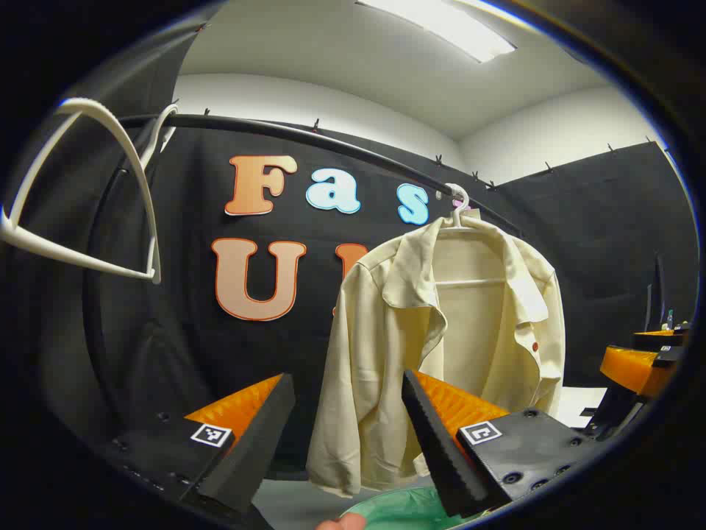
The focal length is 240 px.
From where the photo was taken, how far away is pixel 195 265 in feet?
2.236

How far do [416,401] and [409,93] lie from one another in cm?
257.9

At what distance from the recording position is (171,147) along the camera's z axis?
63.9 centimetres

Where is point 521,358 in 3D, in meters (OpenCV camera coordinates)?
(0.241, 0.148, 0.245)

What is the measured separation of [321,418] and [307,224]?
0.702 m

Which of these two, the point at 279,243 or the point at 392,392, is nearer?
the point at 392,392

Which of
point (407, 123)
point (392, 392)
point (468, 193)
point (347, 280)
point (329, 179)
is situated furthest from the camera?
point (407, 123)

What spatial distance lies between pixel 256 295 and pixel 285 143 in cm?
74.3

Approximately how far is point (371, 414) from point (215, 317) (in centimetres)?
63.9

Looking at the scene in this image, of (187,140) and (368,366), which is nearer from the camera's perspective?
(368,366)

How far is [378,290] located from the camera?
1.166 ft

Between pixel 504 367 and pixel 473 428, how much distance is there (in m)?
0.285

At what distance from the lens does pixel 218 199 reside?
722mm

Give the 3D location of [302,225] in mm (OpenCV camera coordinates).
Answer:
(-182, -162, 825)

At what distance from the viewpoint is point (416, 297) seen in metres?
0.316

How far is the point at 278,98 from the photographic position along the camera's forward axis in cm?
127.9

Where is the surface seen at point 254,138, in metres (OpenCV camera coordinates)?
(-0.423, -0.632, 0.820)

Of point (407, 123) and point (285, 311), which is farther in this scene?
point (407, 123)

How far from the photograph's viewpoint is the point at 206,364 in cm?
65.9

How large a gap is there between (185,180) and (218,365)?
0.793 metres

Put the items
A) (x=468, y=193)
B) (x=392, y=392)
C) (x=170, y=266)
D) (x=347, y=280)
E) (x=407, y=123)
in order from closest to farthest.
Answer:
(x=392, y=392), (x=347, y=280), (x=170, y=266), (x=468, y=193), (x=407, y=123)

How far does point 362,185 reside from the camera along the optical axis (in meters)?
0.972

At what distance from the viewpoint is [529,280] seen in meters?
0.299
